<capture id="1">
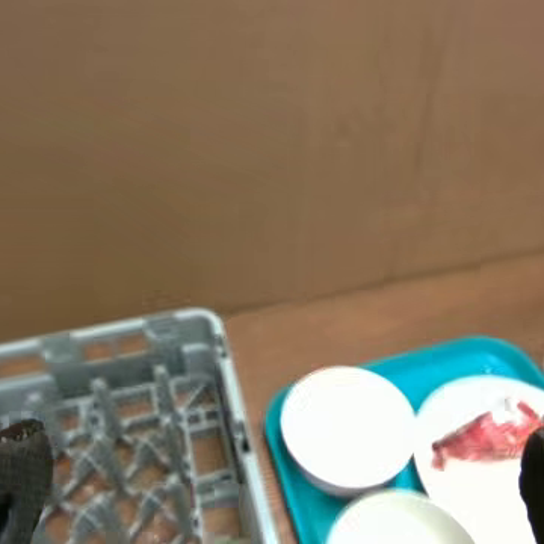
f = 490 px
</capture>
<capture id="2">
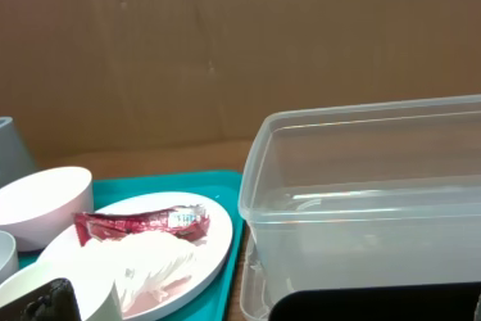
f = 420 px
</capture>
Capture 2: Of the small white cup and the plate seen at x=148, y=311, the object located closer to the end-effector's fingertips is the plate.
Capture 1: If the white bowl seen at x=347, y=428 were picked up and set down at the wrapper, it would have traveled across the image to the right.
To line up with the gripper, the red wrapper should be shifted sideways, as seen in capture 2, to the right.
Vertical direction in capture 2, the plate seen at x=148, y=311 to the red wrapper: up.
